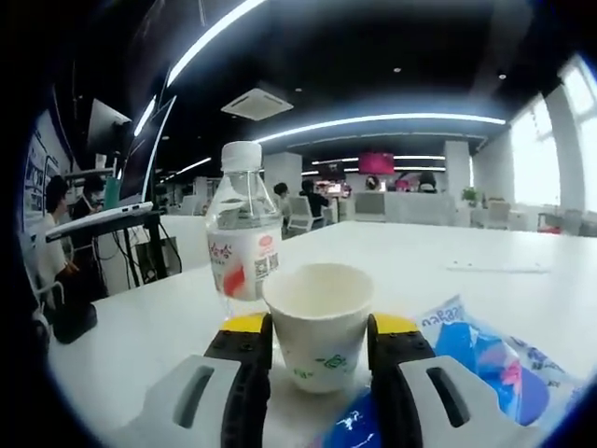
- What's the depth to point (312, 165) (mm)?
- Somewhere near 5536 mm.
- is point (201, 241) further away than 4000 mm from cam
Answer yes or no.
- no
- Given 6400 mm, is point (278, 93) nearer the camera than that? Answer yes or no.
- yes
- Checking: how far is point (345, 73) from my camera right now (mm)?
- Roughly 2217 mm.
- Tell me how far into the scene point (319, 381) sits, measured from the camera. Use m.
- About 0.094 m from the camera.
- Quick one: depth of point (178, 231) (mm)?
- It's 1438 mm away.
